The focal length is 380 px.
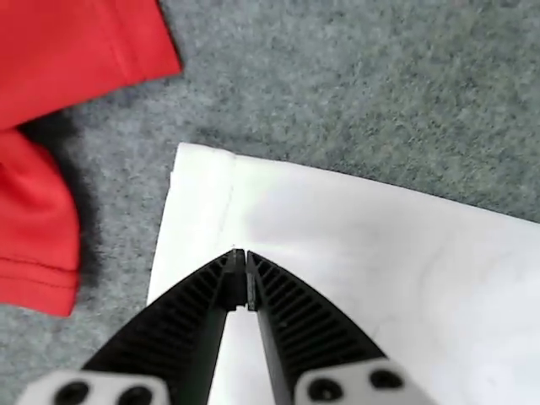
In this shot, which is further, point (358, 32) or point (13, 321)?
point (13, 321)

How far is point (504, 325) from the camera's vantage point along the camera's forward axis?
0.531ft

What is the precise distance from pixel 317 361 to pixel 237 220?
6.8cm

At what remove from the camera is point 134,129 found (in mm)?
134

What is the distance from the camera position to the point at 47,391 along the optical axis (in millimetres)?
70

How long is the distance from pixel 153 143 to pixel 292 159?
0.162 feet

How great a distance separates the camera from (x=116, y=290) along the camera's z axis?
153 mm

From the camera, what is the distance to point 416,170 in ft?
0.452

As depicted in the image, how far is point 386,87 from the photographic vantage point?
128mm

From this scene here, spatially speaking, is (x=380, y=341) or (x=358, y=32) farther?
(x=380, y=341)

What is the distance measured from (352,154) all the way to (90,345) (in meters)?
0.129

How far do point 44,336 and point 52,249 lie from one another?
45 mm

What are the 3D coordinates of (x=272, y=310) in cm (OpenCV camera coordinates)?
(0.3, 3.0, 10.1)

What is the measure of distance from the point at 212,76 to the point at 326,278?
86 mm

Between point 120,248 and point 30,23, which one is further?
point 120,248

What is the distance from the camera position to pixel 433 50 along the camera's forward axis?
0.124 metres

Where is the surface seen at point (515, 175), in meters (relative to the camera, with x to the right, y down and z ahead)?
(0.092, -0.008, 0.139)

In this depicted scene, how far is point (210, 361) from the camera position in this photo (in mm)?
97

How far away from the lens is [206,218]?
0.142 m

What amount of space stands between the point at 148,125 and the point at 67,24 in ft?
0.122

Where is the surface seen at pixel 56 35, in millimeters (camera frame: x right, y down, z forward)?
(-60, -48, 115)
